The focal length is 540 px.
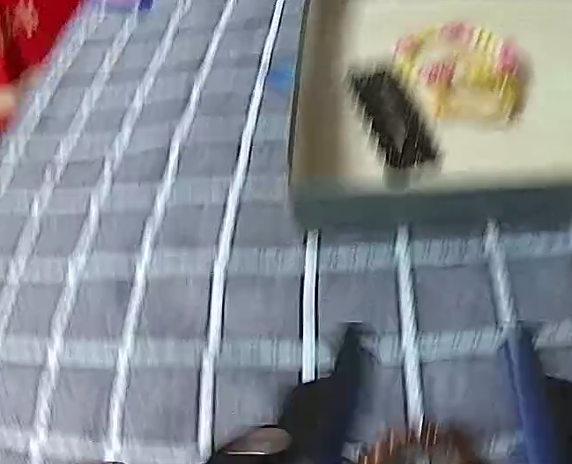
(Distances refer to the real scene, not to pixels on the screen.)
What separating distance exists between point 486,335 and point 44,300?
20.3 cm

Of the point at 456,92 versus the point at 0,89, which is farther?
the point at 0,89

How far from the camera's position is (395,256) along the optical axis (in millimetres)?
227

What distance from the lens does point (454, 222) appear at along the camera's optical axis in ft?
0.72

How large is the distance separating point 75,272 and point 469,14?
28.7cm

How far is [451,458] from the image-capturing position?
171mm

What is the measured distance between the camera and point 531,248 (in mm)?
215

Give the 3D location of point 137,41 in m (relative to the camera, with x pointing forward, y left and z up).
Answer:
(0.373, 0.115, 0.134)

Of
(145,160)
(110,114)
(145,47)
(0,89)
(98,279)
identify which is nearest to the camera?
(98,279)

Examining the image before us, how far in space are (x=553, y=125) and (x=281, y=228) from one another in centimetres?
14.9

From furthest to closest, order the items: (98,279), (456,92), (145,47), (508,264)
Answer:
(145,47) > (456,92) > (98,279) > (508,264)

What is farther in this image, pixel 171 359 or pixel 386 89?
pixel 386 89

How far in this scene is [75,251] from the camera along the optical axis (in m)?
0.26

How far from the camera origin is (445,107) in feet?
0.88

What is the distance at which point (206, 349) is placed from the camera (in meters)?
0.22

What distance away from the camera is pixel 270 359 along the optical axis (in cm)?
21.0

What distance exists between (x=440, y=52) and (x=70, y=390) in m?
0.27

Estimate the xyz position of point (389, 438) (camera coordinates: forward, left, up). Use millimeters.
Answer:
(182, -33, -74)

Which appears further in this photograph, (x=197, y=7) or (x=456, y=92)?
(x=197, y=7)

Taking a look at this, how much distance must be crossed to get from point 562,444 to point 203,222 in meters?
0.21

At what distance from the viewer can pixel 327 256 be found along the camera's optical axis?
0.765 ft

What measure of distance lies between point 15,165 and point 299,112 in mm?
191

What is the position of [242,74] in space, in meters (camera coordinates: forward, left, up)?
(0.324, 0.029, 0.095)
